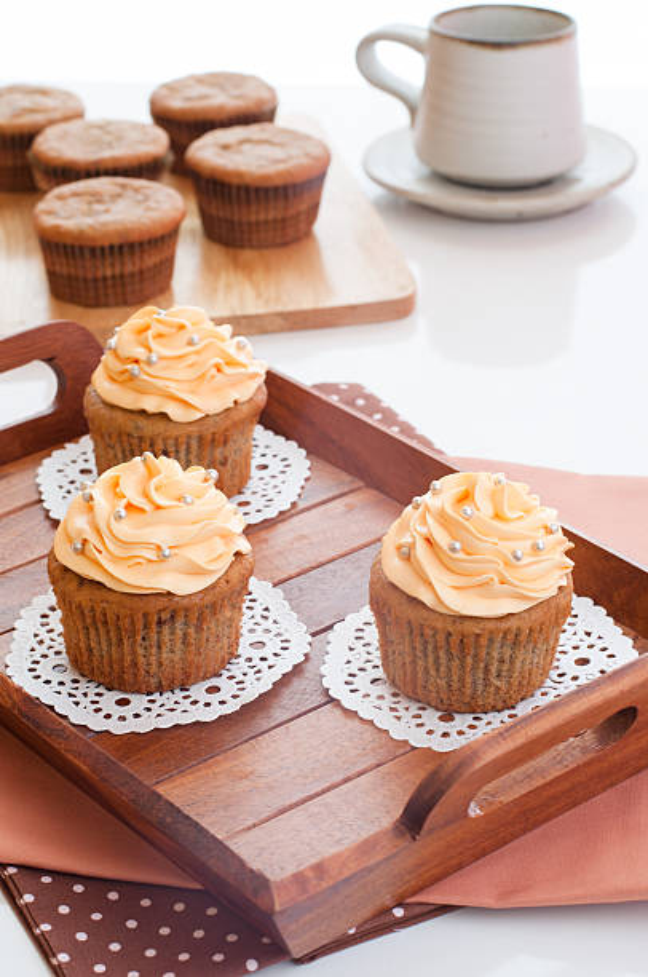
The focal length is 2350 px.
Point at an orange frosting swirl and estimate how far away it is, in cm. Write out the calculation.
Pixel: (150, 529)
Endpoints: (56, 530), (243, 526)
Span in the image = sqrt((243 - 56)^2 + (530 - 526)^2) = 187 px
Physical span: about 6.7 cm
Depth = focal length * physical span / span in the image = 2350 * 6.7 / 187 = 84.2 cm
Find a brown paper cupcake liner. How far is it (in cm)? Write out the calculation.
Pixel: (150, 629)
Endpoints: (64, 631), (240, 628)
Span in the image = sqrt((240 - 64)^2 + (631 - 628)^2) = 176 px
Physical span: about 6.3 cm
Depth = focal length * physical span / span in the image = 2350 * 6.3 / 176 = 84.1 cm
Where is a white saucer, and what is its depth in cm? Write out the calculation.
Pixel: (500, 203)
Endpoints: (366, 171), (624, 177)
Span in the image = sqrt((624 - 366)^2 + (177 - 171)^2) = 258 px
Physical span: about 14.0 cm
Depth = focal length * physical span / span in the image = 2350 * 14.0 / 258 = 127.5 cm
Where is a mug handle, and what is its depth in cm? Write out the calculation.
Pixel: (380, 71)
Endpoints: (388, 24), (412, 122)
Span in the image = sqrt((412 - 388)^2 + (122 - 24)^2) = 101 px
Physical span: about 5.5 cm
Depth = focal length * physical span / span in the image = 2350 * 5.5 / 101 = 128.0 cm
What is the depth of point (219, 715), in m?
0.84
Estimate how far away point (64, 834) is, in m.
0.80
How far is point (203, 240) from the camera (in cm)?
126.5
